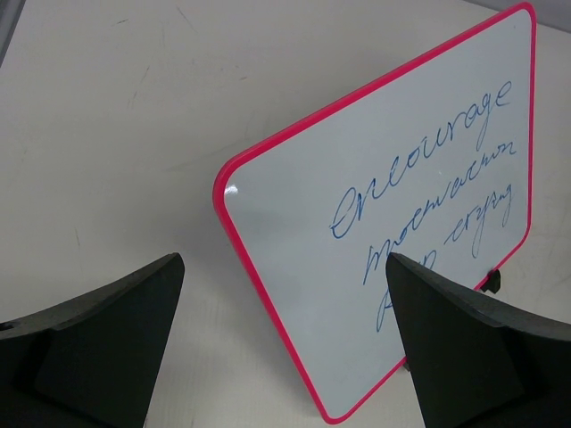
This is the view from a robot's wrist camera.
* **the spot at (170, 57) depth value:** 421 mm
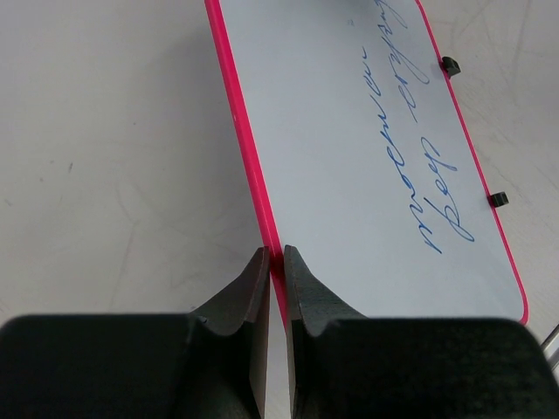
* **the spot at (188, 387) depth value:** 32 mm
